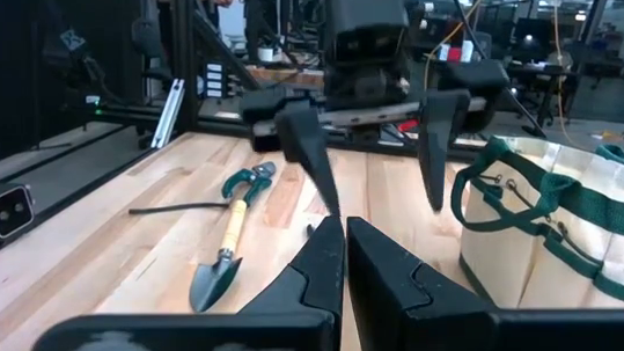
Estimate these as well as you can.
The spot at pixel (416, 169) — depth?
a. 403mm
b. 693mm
b. 693mm
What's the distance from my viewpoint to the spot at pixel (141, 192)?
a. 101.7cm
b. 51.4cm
b. 51.4cm
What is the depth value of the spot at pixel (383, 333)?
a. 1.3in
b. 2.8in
b. 2.8in
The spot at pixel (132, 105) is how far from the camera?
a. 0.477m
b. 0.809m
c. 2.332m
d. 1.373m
b. 0.809m
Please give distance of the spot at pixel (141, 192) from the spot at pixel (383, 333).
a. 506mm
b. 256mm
a. 506mm
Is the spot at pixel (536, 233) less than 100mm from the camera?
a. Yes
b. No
b. No
